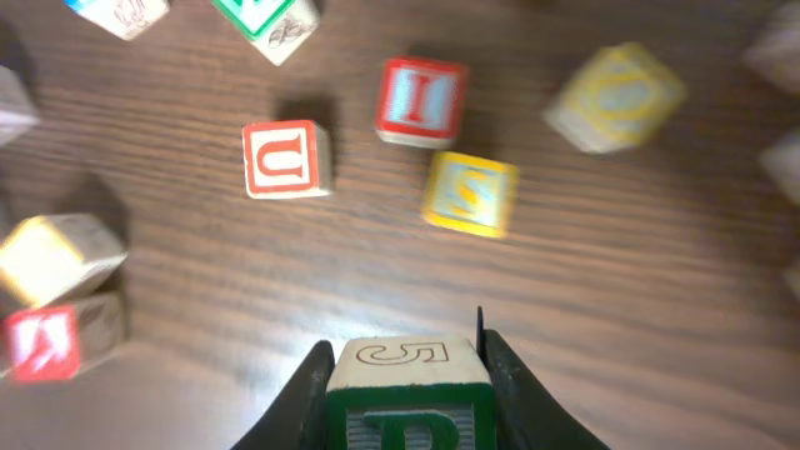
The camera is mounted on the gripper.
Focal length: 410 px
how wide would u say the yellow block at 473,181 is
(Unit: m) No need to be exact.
0.03
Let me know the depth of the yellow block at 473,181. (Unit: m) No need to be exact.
0.17
